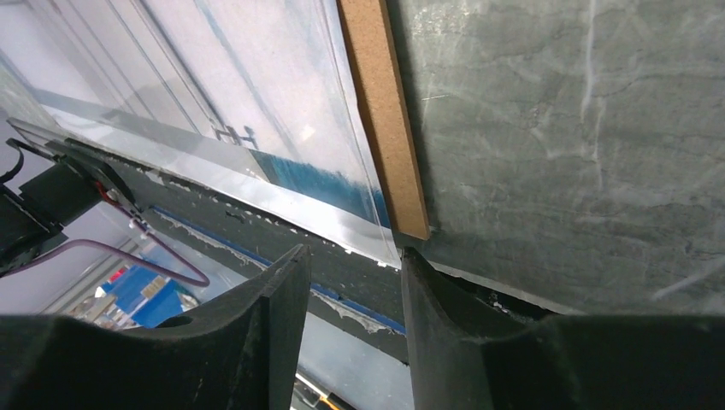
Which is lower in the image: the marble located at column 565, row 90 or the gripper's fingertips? The gripper's fingertips.
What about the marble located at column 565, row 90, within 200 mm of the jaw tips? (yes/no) Yes.
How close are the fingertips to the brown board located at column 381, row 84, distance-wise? 73 mm.
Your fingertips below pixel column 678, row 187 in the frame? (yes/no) Yes.
